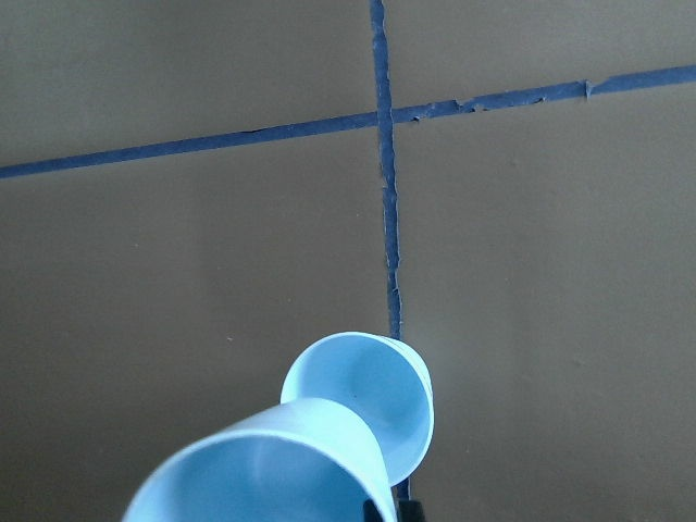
Quick one: depth of the spot at (529,133)?
From the viewpoint of this photo, the spot at (529,133) is 313 mm away.
The spot at (79,289) and the spot at (221,232): distance?
The spot at (79,289) and the spot at (221,232) are 129 mm apart.
Compared with the spot at (157,58), is the spot at (486,425) closer to the camera?
yep
How far from the camera would you say the spot at (79,289) is?
The depth of the spot at (79,289) is 393 mm.
